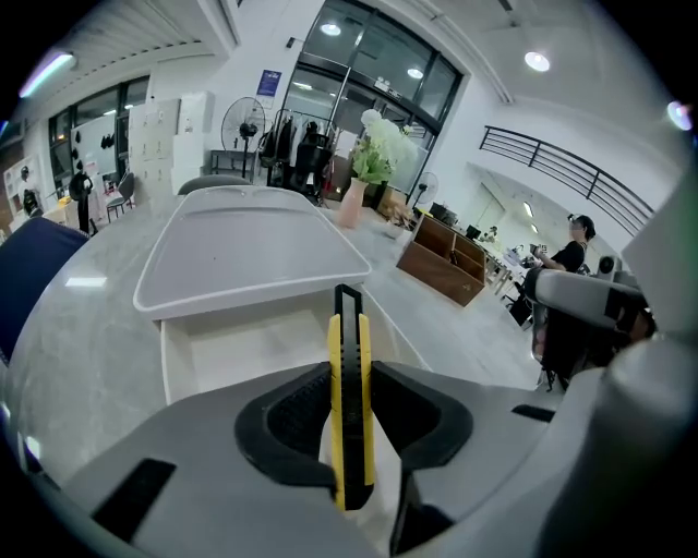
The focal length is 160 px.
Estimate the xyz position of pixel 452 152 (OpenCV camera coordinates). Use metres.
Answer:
(2.549, -3.132, 3.002)

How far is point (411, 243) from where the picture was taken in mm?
326

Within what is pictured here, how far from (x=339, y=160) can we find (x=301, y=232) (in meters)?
3.654

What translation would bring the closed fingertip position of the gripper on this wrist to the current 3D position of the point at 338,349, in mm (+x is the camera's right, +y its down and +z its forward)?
(-13, -12, -18)

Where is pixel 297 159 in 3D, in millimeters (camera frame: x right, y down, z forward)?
(-646, -1550, 1787)

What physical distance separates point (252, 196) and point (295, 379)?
0.258 m

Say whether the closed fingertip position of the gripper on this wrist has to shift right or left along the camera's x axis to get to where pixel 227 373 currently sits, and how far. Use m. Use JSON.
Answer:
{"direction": "left", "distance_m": 0.105}

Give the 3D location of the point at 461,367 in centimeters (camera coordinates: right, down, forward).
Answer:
(17.6, 13.5, 20.5)

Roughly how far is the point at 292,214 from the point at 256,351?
7.02 inches

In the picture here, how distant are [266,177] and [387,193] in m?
2.605

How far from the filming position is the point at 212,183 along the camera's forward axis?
39.9 cm

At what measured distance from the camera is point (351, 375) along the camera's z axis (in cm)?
9.0

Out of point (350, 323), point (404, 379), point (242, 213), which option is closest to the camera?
point (404, 379)

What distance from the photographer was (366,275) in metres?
0.160

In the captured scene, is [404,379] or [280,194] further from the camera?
[280,194]

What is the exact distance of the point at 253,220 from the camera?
17.6 cm

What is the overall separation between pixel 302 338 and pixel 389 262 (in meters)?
0.284

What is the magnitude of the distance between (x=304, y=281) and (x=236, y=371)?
95 mm

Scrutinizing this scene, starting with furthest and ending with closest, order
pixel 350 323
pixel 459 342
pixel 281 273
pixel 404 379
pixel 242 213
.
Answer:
pixel 459 342 → pixel 242 213 → pixel 281 273 → pixel 350 323 → pixel 404 379

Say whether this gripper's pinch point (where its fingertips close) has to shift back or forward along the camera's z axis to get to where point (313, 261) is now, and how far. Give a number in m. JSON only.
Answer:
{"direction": "forward", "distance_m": 0.049}

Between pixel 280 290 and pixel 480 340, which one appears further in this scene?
pixel 480 340

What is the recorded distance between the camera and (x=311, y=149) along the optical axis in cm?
168.0

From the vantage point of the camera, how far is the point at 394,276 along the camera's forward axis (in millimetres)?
338

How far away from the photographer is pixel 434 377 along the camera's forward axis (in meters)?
0.080

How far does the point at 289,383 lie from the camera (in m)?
0.080

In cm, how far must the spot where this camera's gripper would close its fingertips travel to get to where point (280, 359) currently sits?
7.4

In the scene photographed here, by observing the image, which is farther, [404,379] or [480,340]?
[480,340]
